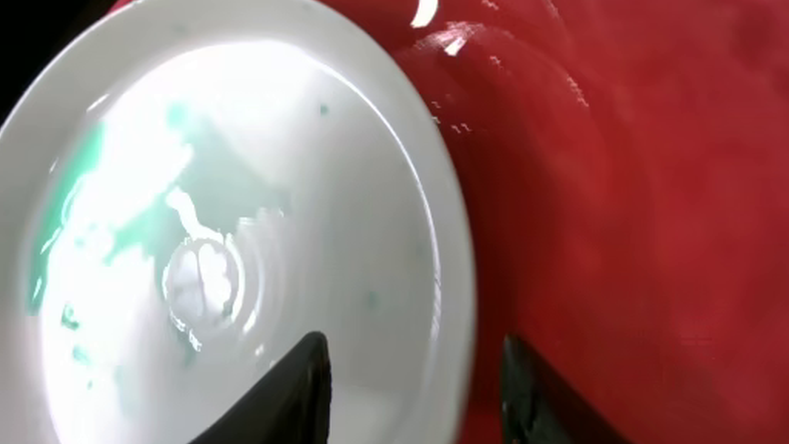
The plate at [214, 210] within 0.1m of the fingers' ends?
yes
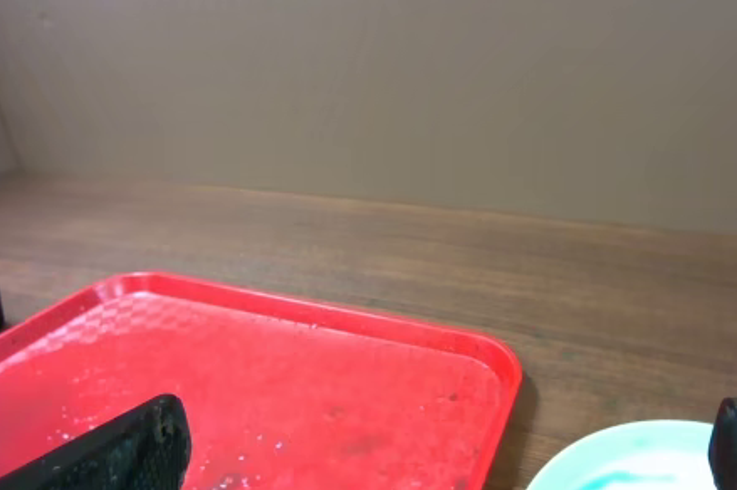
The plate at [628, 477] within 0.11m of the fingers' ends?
no
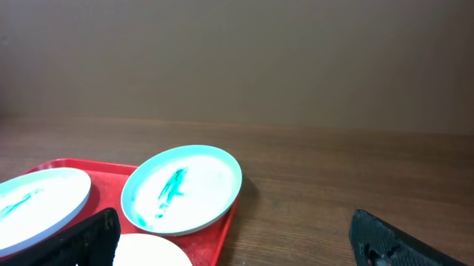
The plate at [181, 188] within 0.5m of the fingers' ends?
yes
